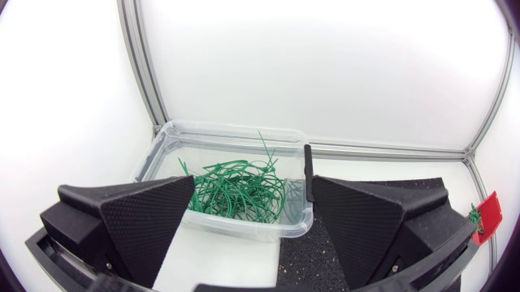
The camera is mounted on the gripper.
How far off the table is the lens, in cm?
39.8 centimeters
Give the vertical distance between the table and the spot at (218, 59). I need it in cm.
25.8 centimeters
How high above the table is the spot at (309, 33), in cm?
32.8 centimeters
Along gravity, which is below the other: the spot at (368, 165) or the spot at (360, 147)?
the spot at (368, 165)
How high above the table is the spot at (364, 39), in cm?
33.7 centimeters
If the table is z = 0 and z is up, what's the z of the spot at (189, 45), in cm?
29.8 centimeters
